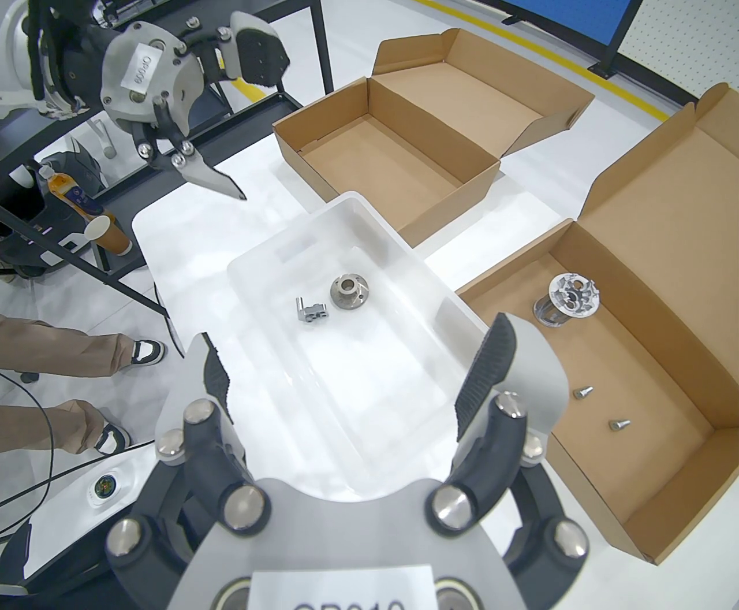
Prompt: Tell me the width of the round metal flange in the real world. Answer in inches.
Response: 2.1

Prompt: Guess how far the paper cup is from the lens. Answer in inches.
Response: 28.0

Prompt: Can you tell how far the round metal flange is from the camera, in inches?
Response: 15.3

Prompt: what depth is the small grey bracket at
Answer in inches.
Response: 15.0

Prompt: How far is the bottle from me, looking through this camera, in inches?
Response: 26.7

